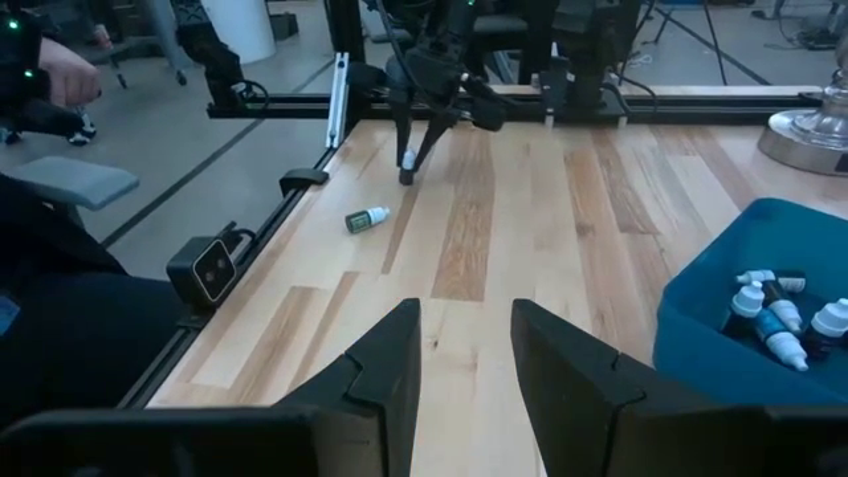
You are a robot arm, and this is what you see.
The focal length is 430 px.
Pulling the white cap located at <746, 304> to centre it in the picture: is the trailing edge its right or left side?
Right.
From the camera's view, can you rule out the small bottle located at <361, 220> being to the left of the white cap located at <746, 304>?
No.
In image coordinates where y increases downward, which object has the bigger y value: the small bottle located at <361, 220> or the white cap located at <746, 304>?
The white cap.
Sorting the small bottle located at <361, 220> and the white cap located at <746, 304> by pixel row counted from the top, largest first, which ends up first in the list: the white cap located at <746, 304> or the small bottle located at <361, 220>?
The white cap.
